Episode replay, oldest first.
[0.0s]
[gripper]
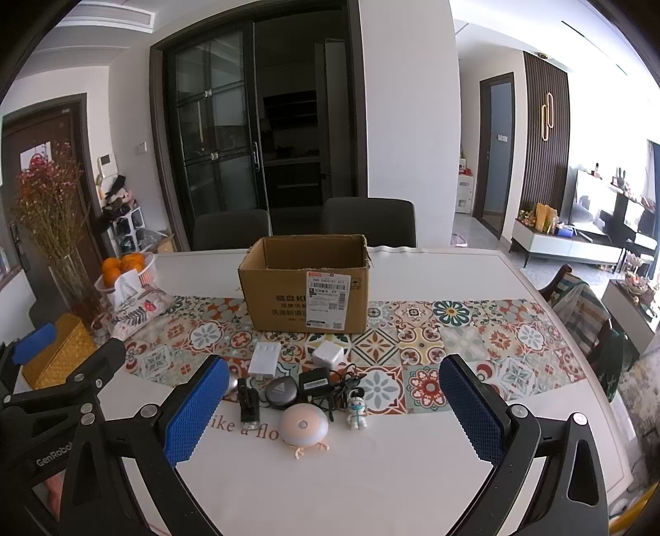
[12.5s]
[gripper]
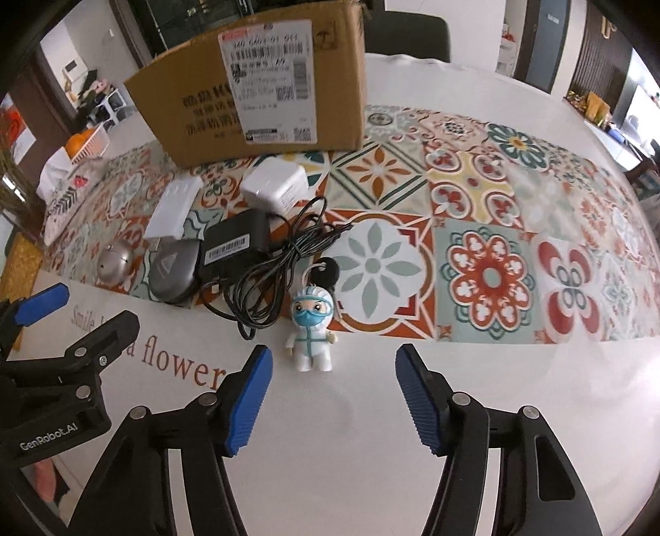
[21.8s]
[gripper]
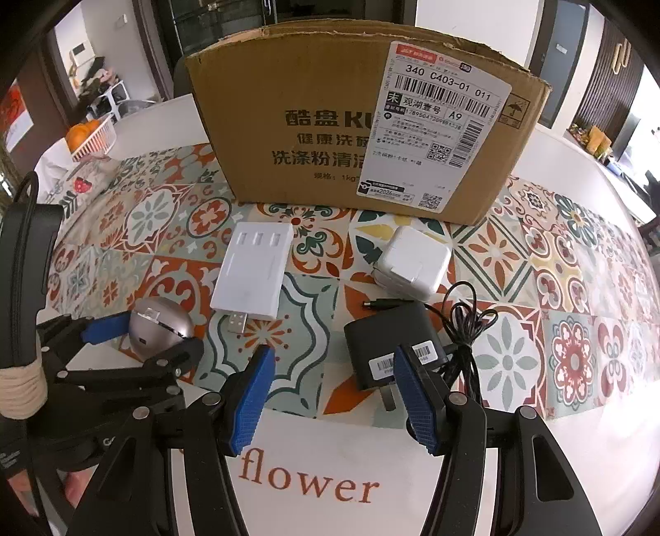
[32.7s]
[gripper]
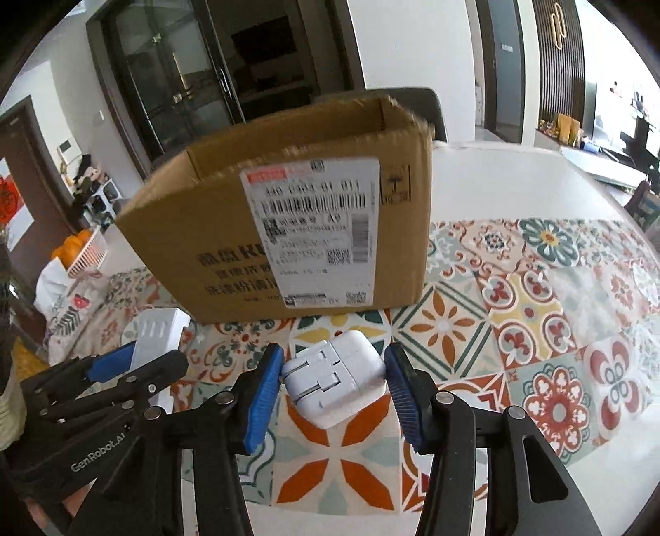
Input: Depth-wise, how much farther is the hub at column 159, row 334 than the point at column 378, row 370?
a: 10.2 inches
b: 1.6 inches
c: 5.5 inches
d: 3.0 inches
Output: b: 1.6 inches
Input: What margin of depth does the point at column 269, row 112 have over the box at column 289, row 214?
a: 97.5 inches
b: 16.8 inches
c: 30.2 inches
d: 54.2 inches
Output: a: 97.5 inches
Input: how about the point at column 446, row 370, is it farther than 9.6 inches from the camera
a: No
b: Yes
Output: a: No
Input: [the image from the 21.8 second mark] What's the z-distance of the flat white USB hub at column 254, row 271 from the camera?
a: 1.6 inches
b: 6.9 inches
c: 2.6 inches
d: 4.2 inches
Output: b: 6.9 inches
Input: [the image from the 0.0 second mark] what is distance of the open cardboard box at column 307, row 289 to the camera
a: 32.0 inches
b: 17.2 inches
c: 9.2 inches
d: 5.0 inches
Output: b: 17.2 inches
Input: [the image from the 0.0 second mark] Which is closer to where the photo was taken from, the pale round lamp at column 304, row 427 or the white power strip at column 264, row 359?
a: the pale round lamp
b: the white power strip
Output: a: the pale round lamp
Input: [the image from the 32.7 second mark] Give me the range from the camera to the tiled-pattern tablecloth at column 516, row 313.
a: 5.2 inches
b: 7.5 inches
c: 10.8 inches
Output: b: 7.5 inches
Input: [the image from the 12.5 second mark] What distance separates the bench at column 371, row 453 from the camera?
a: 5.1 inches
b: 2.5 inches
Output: a: 5.1 inches
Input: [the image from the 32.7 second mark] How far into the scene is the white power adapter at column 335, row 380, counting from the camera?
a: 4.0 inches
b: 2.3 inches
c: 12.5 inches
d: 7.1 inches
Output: a: 4.0 inches
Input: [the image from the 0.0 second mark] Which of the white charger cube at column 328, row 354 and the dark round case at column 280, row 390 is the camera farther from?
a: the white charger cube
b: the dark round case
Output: a: the white charger cube
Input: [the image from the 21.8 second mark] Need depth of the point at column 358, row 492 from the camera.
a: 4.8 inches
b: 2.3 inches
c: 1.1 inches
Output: a: 4.8 inches
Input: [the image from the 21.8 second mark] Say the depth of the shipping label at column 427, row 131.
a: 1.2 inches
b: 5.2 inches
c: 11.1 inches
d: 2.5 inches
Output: b: 5.2 inches
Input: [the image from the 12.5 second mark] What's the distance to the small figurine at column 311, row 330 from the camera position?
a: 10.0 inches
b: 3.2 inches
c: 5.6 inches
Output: c: 5.6 inches
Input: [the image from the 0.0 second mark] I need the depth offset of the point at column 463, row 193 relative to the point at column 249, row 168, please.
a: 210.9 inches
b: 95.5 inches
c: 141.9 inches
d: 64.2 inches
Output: d: 64.2 inches
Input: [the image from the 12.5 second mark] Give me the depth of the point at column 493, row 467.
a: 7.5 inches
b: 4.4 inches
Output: b: 4.4 inches
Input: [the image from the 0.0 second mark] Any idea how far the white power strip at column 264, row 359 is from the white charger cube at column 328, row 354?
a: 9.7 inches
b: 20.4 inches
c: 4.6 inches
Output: c: 4.6 inches
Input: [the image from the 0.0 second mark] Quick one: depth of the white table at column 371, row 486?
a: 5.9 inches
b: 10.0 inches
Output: b: 10.0 inches
